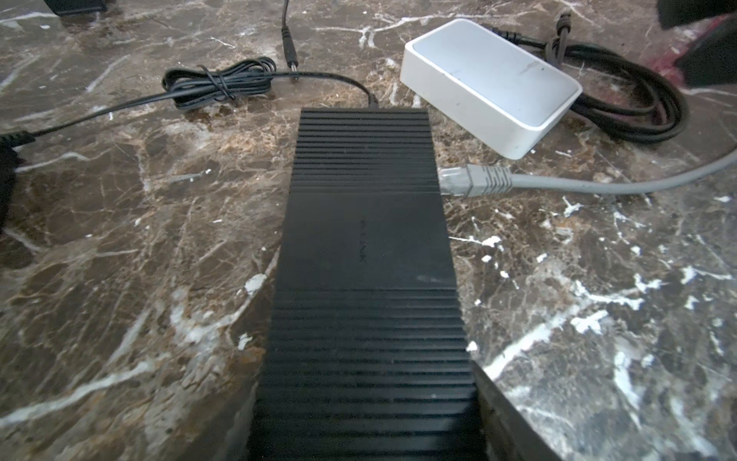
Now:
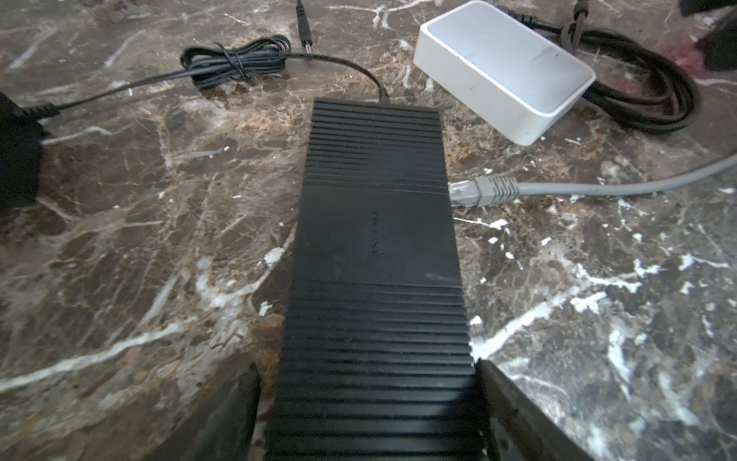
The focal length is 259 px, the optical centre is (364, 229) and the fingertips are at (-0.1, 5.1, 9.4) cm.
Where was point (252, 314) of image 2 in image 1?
[230, 348]
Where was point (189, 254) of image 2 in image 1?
[164, 285]
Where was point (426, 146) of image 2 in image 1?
[415, 147]
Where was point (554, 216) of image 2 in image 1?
[548, 231]
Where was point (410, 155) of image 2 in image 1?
[399, 157]
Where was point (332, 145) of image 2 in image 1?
[319, 152]
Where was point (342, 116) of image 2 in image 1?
[329, 123]
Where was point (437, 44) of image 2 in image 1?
[422, 62]
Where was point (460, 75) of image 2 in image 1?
[446, 91]
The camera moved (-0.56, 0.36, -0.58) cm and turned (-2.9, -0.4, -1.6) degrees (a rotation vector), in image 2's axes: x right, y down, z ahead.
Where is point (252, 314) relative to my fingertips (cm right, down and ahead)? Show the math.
Same point in image 1: (230, 348)
Lens distortion: small
Corrected for the turn = (230, 348) rotated by (2.9, 0.4, 1.6) degrees = (232, 328)
Disparity in x = 232 − 252 = -20 px
Pixels from centre = 232 − 364 = -132 px
Depth = (focal length × move right − pixels from centre × move ahead) / disparity = (259 × (-0.56) − (-132) × (-0.58)) / (-20) = (-145.04 − 76.56) / (-20) = -221.6 / (-20) = 11.1 cm
Right of the camera ≈ -4.8 cm
Down from the camera ≈ 3.4 cm
From the fingertips = (right, down, depth) − fingertips = (-4.8, 3.4, 11.1) − (-0.1, 5.1, 9.4) = (-4.7, -1.7, 1.7) cm
Between the fingers? no
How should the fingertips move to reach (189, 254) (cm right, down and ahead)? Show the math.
Same point in image 1: (164, 285)
Lens distortion: small
Corrected for the turn = (164, 285) rotated by (2.9, 0.4, 1.6) degrees = (167, 266)
Disparity in x = 167 − 189 = -22 px
Pixels from centre = 167 − 364 = -197 px
Depth = (focal length × move right − pixels from centre × move ahead) / disparity = (259 × (-0.56) − (-197) × (-0.58)) / (-22) = (-145.04 − 114.26) / (-22) = -259.3 / (-22) = 11.8 cm
Right of the camera = (x − centre x) × depth / focal length = (189 − 364) × 11.8 / 259 = -8.0 cm
Down from the camera = (y − centre y) × depth / focal length = (254 − 229) × 11.8 / 259 = 1.1 cm
From the fingertips = (right, down, depth) − fingertips = (-8.0, 1.1, 11.8) − (-0.1, 5.1, 9.4) = (-7.9, -4.0, 2.4) cm
Between the fingers? no
